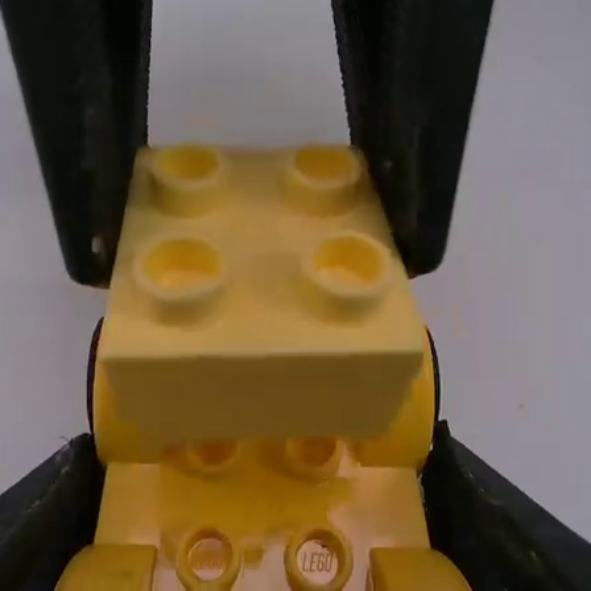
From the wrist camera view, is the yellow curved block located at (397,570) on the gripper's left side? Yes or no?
No
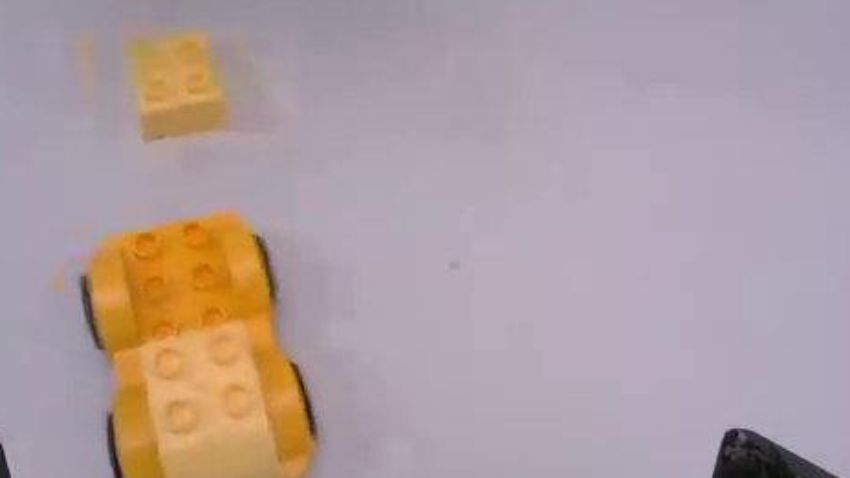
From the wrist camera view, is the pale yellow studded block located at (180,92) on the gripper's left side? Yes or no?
Yes
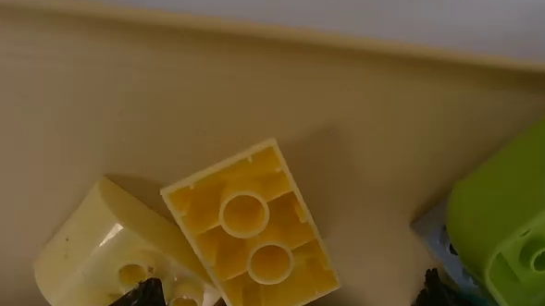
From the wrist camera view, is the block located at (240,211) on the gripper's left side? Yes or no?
Yes
